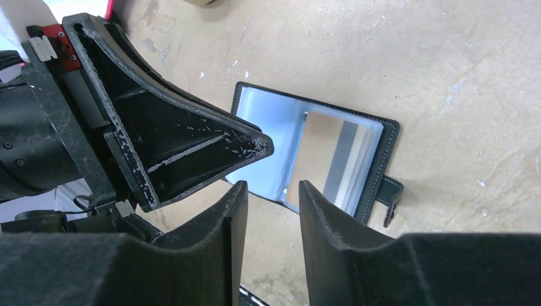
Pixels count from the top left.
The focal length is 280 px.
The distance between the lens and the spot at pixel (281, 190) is 0.258 m.
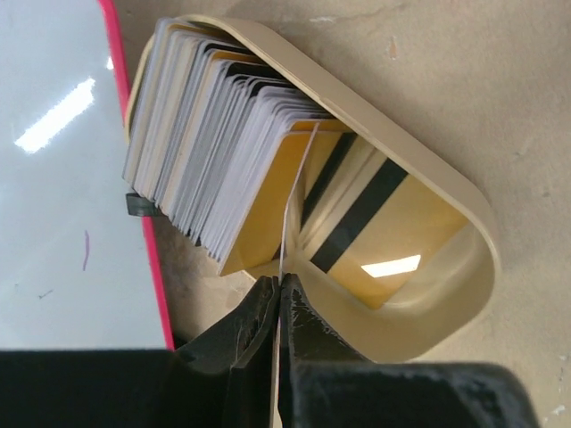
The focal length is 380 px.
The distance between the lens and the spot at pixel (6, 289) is 0.235 m.
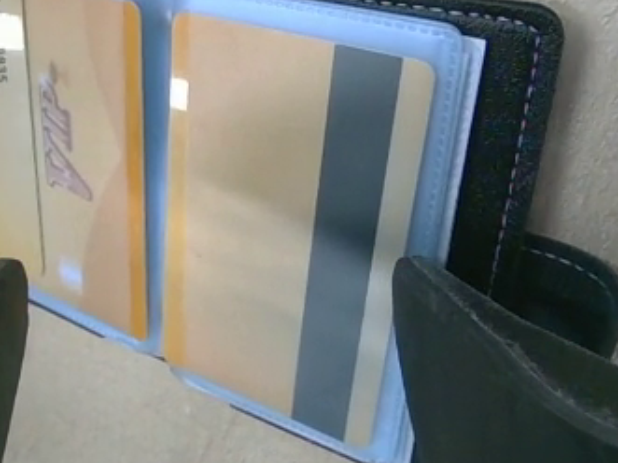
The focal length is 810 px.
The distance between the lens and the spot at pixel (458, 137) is 0.146 m.
